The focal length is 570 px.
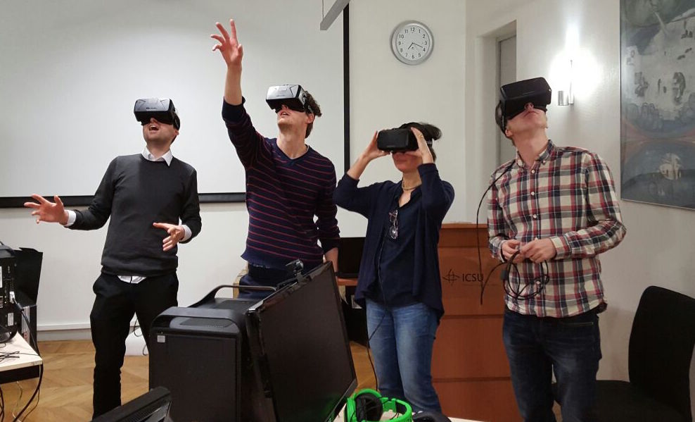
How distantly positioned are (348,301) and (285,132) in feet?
8.27

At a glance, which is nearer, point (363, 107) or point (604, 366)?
point (604, 366)

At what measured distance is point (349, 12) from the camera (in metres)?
4.77

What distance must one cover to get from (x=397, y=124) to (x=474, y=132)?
2.16 feet

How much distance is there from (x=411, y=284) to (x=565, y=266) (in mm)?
524

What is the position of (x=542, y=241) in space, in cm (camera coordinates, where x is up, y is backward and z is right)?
(-10, -184, 63)

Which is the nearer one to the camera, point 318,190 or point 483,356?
point 318,190

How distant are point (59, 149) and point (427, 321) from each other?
3590 millimetres

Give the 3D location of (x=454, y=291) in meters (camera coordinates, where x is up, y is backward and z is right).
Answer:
(-0.39, -2.74, 0.52)

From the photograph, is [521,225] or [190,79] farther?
[190,79]

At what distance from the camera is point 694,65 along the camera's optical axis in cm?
228

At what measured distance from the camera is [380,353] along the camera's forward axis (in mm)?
2092

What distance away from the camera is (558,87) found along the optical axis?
3475mm

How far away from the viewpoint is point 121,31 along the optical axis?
14.7ft

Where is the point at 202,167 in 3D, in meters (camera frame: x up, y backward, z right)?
(0.35, -4.64, -1.18)

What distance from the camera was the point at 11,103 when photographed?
14.3 ft

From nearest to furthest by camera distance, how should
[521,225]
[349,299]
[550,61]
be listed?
[521,225] < [550,61] < [349,299]

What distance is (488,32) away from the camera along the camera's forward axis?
14.7 feet

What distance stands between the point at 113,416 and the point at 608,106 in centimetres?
292

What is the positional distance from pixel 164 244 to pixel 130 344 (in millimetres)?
2118

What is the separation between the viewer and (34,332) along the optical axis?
12.3 feet

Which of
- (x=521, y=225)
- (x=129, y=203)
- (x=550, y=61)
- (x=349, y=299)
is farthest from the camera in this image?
(x=349, y=299)

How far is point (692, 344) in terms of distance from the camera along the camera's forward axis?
6.73 ft
